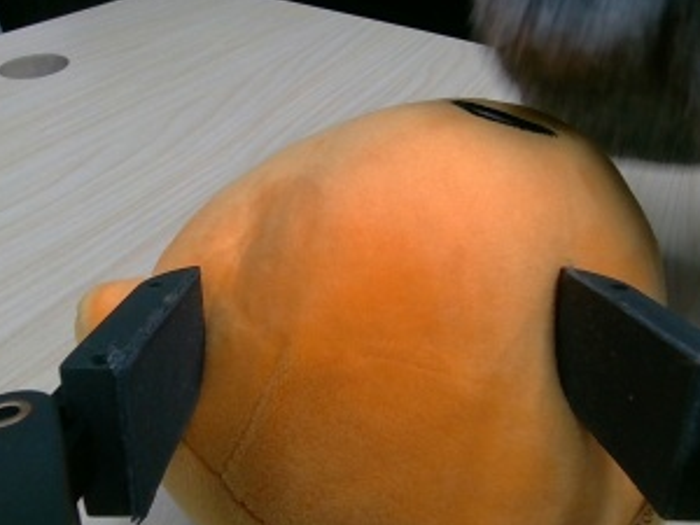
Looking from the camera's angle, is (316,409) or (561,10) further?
(561,10)

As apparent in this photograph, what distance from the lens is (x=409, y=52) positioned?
424 mm

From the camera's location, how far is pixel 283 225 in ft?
0.30

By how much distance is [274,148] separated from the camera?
0.992 feet

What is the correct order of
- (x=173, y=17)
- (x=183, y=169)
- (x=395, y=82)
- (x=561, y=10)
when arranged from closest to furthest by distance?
1. (x=561, y=10)
2. (x=183, y=169)
3. (x=395, y=82)
4. (x=173, y=17)

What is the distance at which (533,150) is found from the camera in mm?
101

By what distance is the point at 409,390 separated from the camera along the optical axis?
81mm

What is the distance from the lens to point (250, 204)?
3.90 inches

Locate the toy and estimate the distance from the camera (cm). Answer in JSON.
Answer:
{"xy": [400, 220], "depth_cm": 8.6}

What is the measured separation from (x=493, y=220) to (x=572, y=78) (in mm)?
66

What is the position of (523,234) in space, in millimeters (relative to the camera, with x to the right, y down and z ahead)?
(30, -5, 90)

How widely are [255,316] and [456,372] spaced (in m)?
0.04

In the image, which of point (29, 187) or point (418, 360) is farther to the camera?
point (29, 187)

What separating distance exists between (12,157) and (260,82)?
170 millimetres

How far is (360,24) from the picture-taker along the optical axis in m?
0.47

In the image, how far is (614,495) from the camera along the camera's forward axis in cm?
8.7

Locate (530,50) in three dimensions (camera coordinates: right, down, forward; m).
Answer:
(0.046, -0.054, 0.131)
